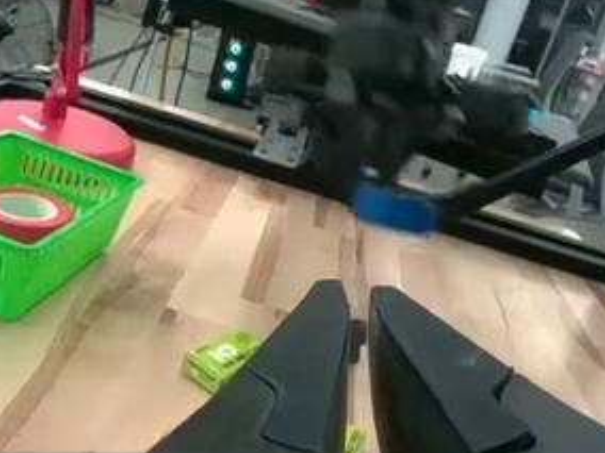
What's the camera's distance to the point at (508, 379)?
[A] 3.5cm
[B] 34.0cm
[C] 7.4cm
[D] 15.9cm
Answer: [C]
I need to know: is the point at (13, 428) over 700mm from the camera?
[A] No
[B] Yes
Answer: [A]
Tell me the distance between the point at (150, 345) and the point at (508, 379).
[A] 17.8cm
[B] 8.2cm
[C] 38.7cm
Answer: [C]
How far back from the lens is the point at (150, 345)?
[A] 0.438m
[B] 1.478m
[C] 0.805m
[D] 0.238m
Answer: [A]
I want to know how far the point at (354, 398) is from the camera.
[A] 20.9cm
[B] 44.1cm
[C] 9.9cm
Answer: [B]
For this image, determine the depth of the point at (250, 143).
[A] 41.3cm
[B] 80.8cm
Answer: [B]
